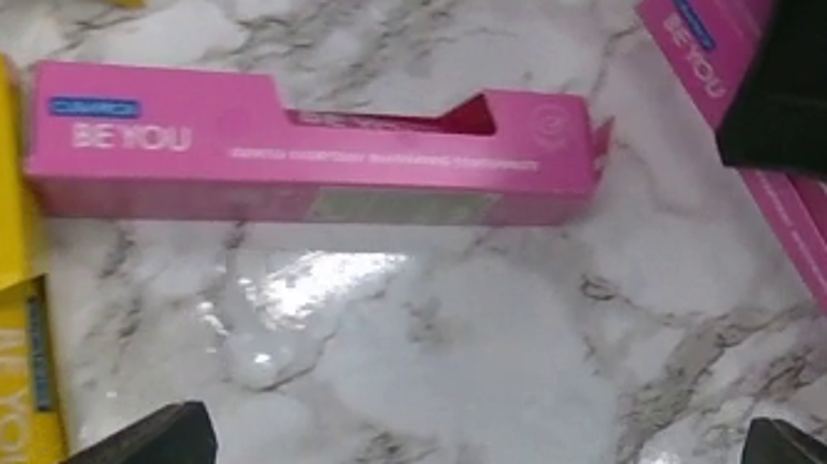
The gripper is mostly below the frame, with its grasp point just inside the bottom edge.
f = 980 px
The forward distance from the fingertips along the gripper's axis to the pink carton at pixel column 187, row 145 is 12.4cm.
Measured against the claw, the pink carton at pixel column 187, row 145 lies left.
